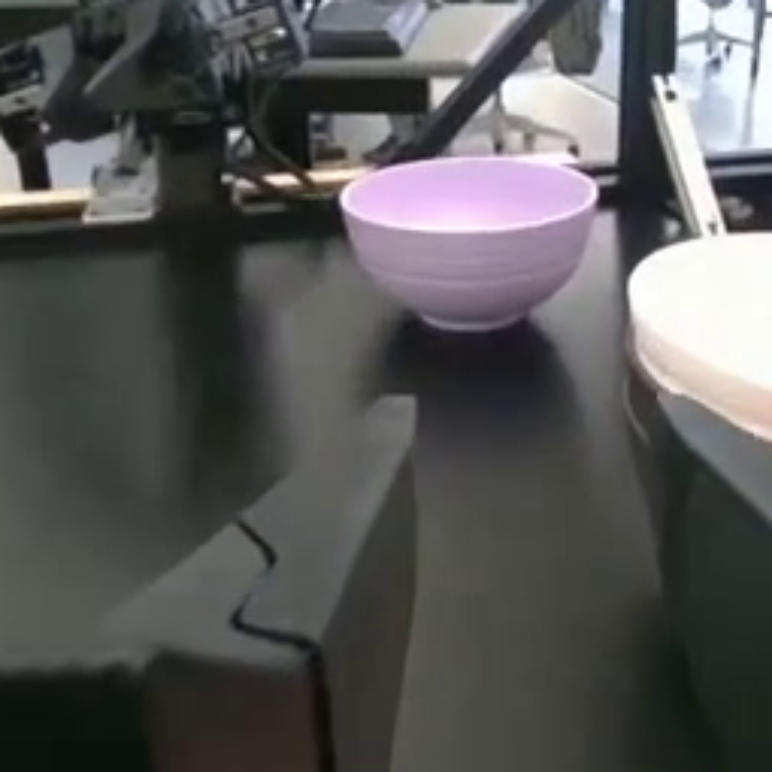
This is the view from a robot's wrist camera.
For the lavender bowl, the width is thirteen centimetres.
